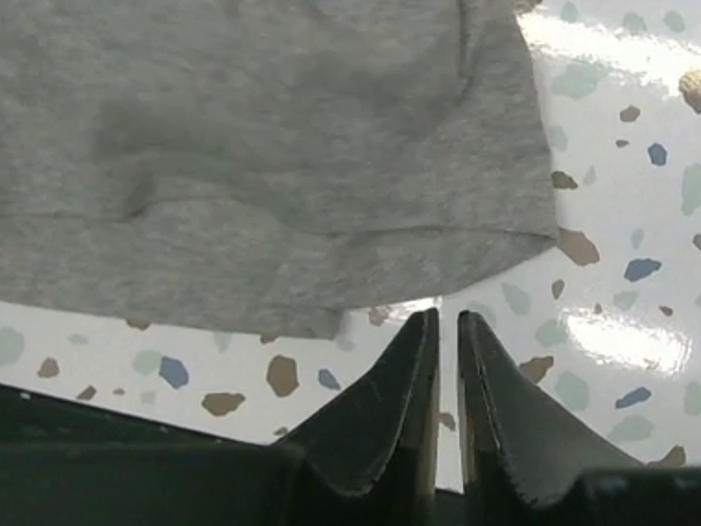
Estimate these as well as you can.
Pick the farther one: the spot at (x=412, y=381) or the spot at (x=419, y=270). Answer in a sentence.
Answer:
The spot at (x=419, y=270), it's more distant.
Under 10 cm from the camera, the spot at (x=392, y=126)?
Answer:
Nope
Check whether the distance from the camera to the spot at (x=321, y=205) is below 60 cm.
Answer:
Yep
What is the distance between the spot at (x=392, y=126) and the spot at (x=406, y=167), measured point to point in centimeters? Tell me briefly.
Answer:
roughly 1.8 cm
